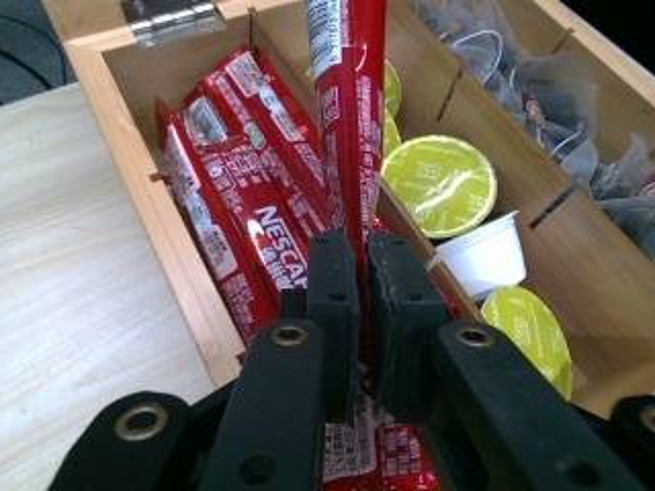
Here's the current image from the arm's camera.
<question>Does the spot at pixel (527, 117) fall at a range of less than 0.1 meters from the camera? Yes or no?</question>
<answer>no</answer>
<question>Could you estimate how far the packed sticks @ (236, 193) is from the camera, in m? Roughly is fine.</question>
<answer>Estimated at 0.16 meters.</answer>
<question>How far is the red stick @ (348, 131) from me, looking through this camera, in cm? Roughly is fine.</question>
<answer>Somewhere near 10 centimeters.</answer>
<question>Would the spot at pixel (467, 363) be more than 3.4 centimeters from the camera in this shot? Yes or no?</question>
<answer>yes</answer>
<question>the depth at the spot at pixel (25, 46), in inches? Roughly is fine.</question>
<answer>44 inches.</answer>
